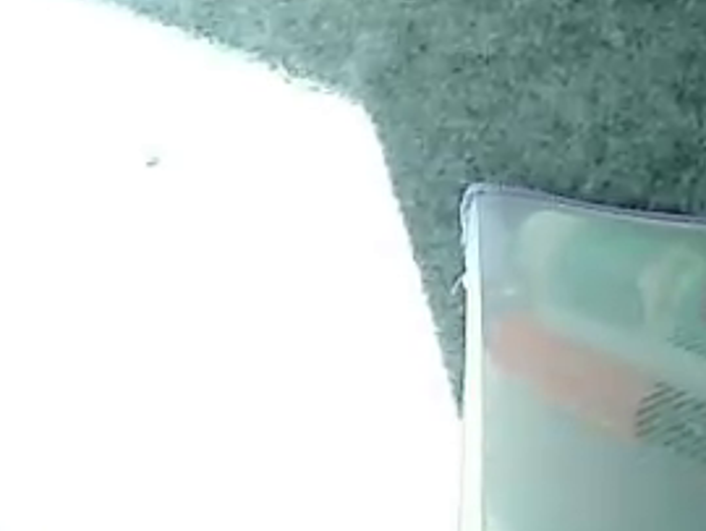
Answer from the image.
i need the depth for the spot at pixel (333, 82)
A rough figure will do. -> 30 centimetres.
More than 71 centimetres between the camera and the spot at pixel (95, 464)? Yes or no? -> No.
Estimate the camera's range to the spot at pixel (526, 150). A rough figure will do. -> 29 centimetres.
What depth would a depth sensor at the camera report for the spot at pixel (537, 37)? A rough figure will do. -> 30 centimetres.
